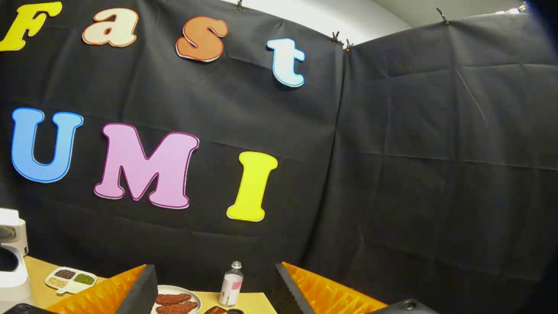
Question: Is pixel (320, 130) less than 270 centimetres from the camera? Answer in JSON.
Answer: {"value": true}

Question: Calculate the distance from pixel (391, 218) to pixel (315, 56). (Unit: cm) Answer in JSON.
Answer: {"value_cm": 94.7}

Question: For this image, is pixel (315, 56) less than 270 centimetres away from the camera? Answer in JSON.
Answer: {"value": true}

